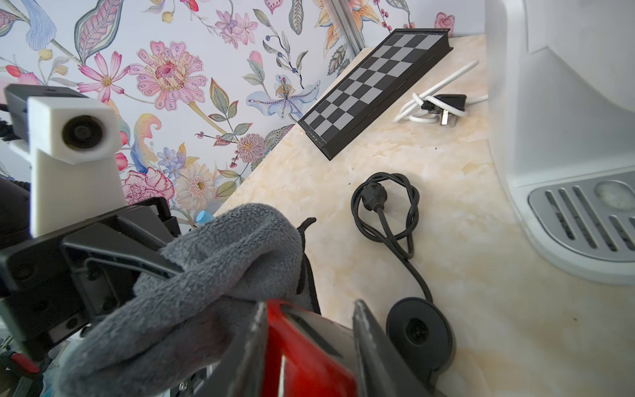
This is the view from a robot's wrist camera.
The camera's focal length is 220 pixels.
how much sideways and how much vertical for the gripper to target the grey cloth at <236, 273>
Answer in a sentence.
Go 3.5 cm to the left and 0.8 cm up.

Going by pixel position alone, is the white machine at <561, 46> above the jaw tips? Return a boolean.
True.

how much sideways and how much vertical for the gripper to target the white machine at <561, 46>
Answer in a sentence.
Go 15.6 cm to the right and 10.1 cm up.

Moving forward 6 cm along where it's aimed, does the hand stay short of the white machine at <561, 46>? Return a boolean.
true

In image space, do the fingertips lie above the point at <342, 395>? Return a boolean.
True.

